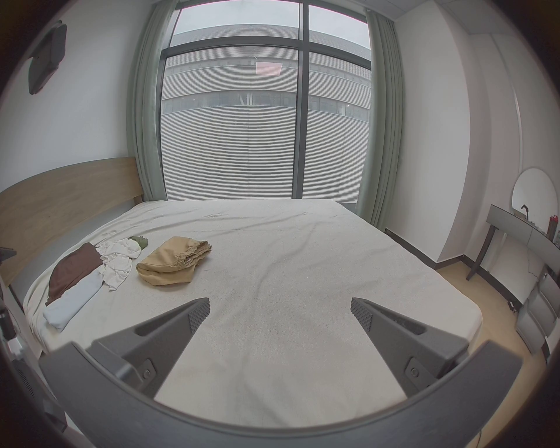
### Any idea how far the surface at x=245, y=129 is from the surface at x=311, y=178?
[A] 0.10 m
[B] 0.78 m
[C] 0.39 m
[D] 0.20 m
[B] 0.78 m

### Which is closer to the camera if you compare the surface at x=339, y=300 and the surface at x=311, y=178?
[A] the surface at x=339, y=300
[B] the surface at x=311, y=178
[A] the surface at x=339, y=300

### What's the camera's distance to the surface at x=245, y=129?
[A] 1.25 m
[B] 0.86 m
[A] 1.25 m

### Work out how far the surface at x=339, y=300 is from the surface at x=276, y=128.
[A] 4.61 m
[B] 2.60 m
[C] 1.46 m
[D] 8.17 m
[C] 1.46 m

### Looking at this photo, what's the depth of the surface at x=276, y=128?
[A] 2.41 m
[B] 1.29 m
[B] 1.29 m

